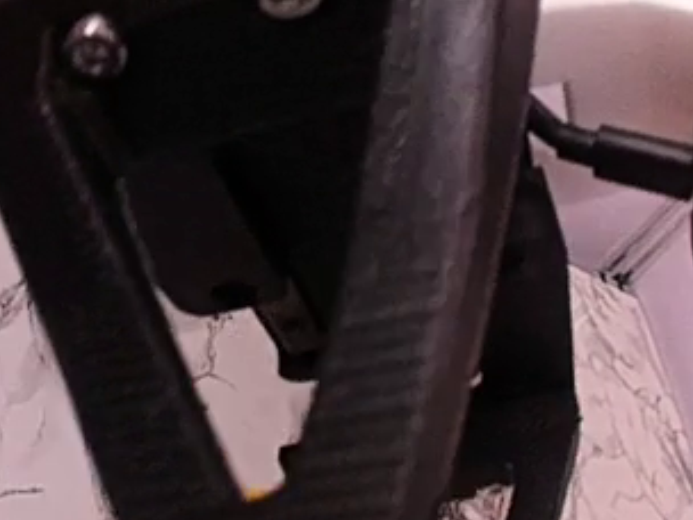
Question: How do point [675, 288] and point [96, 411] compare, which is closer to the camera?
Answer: point [96, 411]

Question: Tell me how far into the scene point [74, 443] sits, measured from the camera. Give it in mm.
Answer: 383

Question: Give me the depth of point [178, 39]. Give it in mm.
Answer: 77

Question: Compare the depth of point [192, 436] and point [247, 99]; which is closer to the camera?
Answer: point [192, 436]

